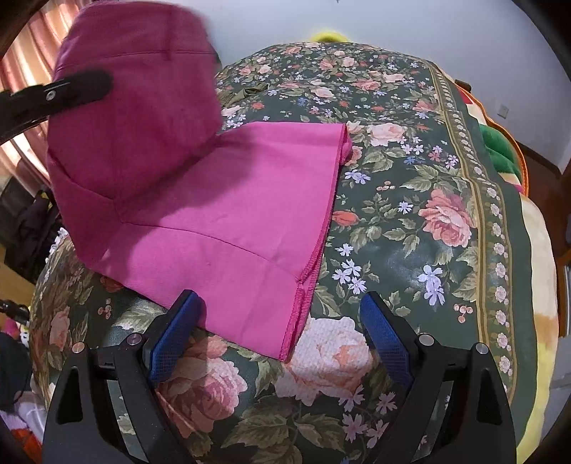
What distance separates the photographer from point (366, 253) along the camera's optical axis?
0.154 meters

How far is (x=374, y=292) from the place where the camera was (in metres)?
0.105

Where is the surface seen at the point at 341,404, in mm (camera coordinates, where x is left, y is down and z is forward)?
(-31, 84, 84)

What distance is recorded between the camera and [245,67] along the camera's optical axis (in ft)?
1.873

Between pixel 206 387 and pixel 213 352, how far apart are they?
1.9 cm

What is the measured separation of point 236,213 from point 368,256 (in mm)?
99

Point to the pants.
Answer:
(136,118)

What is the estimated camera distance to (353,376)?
0.093m

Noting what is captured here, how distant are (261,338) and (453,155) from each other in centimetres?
26.5

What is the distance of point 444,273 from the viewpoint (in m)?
0.121

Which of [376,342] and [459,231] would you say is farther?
[459,231]

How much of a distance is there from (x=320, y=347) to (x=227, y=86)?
0.698 meters

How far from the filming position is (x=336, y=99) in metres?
0.331

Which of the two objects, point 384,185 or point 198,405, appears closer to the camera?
point 198,405

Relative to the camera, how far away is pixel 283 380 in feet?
0.303

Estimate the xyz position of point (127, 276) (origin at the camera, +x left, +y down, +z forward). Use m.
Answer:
(0.092, 0.024, 0.109)

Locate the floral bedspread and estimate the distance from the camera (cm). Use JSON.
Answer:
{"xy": [410, 214], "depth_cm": 15.8}

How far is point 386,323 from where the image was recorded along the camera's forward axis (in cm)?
8.1

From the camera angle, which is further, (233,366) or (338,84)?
(338,84)
